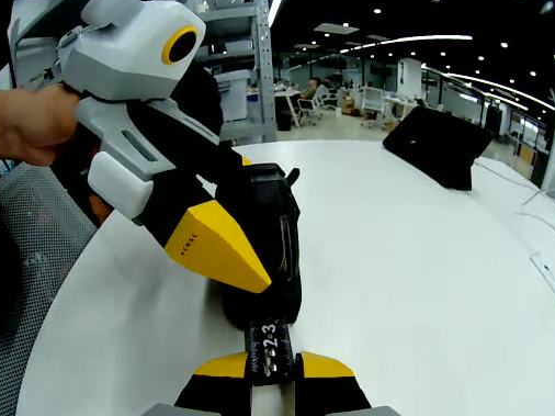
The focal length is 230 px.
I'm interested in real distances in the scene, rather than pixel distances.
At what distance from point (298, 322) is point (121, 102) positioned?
0.175 m

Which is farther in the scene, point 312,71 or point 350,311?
point 312,71

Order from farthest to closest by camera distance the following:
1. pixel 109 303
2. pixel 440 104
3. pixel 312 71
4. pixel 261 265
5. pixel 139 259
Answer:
pixel 312 71, pixel 440 104, pixel 139 259, pixel 109 303, pixel 261 265

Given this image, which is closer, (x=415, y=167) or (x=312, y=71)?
(x=415, y=167)

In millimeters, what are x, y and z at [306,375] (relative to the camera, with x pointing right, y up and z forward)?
(12, -65, 73)

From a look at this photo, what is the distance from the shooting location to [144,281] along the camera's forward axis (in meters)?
0.179

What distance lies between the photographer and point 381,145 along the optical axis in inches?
20.31

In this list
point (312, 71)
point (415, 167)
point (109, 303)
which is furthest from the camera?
point (312, 71)

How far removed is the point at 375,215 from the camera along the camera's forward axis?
0.250 m

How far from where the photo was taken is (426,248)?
19.7cm

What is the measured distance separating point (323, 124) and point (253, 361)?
13.990ft

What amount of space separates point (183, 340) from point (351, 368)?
112 millimetres

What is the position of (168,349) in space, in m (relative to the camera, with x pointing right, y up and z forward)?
(-0.075, -0.093, 0.123)

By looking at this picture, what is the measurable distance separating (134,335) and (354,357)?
0.157 metres

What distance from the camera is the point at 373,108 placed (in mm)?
4022

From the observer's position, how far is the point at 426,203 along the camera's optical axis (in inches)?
10.75

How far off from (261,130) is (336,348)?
929 millimetres

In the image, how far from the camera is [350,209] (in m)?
0.262

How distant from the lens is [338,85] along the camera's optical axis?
500.3cm

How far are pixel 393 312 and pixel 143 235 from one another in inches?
10.59

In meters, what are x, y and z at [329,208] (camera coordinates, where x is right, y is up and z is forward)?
(0.061, 0.001, 0.267)

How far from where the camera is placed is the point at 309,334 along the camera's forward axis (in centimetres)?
13.3

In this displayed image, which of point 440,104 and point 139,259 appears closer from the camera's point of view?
point 139,259
